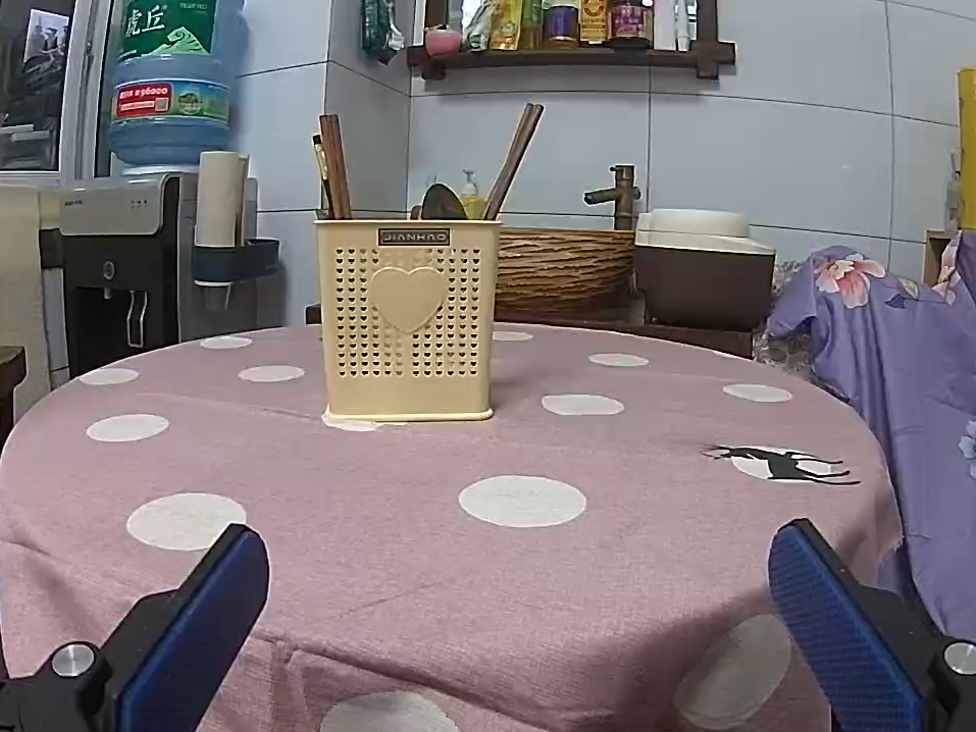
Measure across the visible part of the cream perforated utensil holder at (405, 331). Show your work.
Actual span ≈ 12.9 cm
Edges: (322, 320), (492, 320)
Apparent span = 492 - 322 = 170 px
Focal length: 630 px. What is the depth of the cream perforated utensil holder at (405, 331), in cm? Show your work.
Distance = focal length · actual span / apparent span = 630 · 12.9 / 170 = 47.8 cm
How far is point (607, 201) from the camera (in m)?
1.305
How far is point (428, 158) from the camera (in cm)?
149.8
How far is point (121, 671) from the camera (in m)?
0.063
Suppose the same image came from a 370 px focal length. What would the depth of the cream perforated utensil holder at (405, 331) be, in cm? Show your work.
Distance = focal length · actual span / apparent span = 370 · 12.9 / 170 = 28.1 cm
